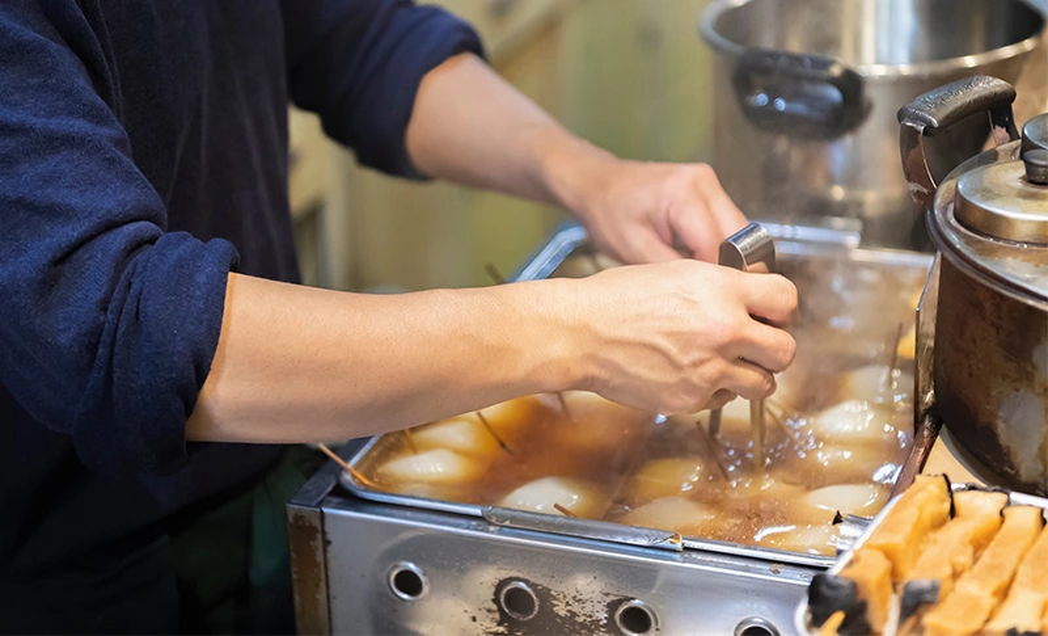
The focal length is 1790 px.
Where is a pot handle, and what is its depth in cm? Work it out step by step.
Position in the image: (799, 93)
Endpoints: (732, 78), (869, 110)
Apparent size = sqrt((869 - 732)^2 + (110 - 78)^2) = 141 px
Physical size: about 11.6 cm
Distance from the camera = focal length * physical size / apparent size = 1790 * 11.6 / 141 = 147.3 cm
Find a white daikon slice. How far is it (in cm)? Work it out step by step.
Position in the image: (558, 495)
Endpoints: (507, 495), (611, 502)
Apparent size = sqrt((611 - 507)^2 + (502 - 495)^2) = 104 px
Physical size: about 7.0 cm
Distance from the camera = focal length * physical size / apparent size = 1790 * 7.0 / 104 = 120.5 cm
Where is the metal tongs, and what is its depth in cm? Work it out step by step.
Position in the image: (747, 260)
Endpoints: (752, 223), (755, 462)
Apparent size = sqrt((755 - 752)^2 + (462 - 223)^2) = 239 px
Physical size: about 15.8 cm
Distance from the camera = focal length * physical size / apparent size = 1790 * 15.8 / 239 = 118.3 cm
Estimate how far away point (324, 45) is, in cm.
150.2
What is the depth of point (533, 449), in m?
1.27
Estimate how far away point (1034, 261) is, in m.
1.00
